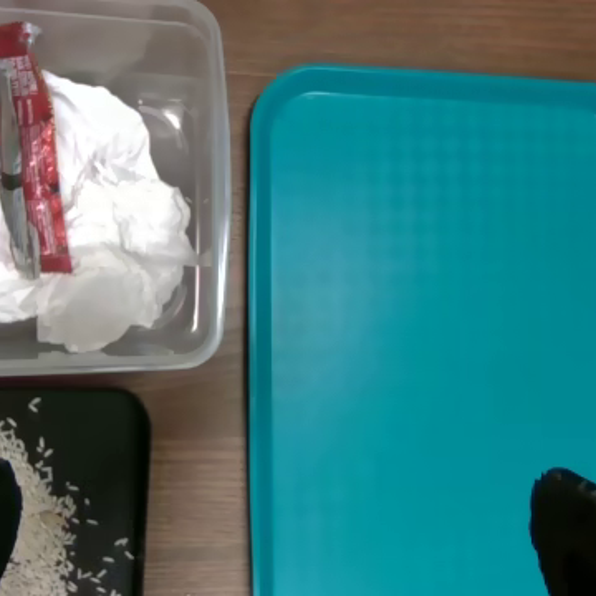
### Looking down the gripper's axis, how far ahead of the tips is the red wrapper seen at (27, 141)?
20.8 cm or so.

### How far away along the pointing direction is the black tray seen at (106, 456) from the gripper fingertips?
19.8 cm in the pointing direction.

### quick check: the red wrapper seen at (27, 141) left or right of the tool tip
Looks like left.

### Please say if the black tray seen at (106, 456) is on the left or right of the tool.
left

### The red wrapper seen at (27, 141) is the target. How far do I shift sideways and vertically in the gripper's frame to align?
Shift 12.7 cm left and 2.5 cm up.

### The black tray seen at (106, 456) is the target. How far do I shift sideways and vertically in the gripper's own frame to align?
Move the gripper 11.1 cm left and 17.3 cm down.

